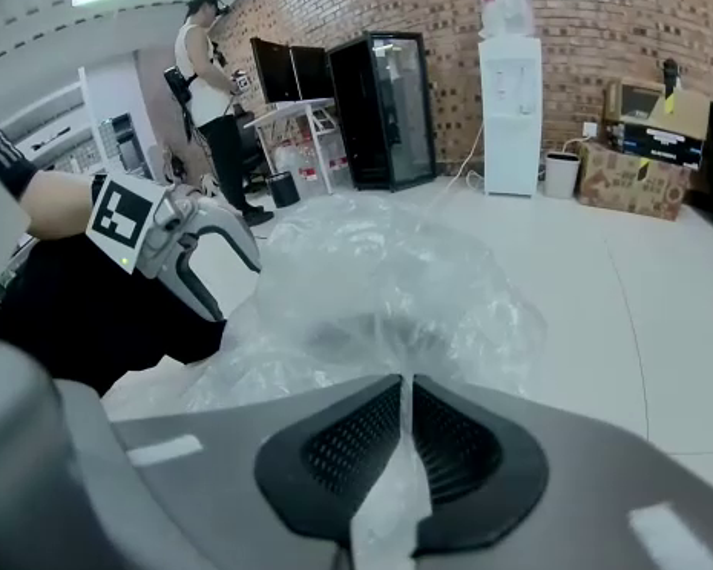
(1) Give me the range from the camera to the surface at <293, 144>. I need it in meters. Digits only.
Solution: 1.865
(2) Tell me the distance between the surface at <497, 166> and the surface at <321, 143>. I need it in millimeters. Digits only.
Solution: 1392
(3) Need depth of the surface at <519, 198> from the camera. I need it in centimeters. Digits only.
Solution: 103.6
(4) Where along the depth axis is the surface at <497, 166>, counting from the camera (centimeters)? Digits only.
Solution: 101.8
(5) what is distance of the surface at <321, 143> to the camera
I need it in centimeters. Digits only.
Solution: 173.3
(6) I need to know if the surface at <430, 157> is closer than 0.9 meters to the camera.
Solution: no
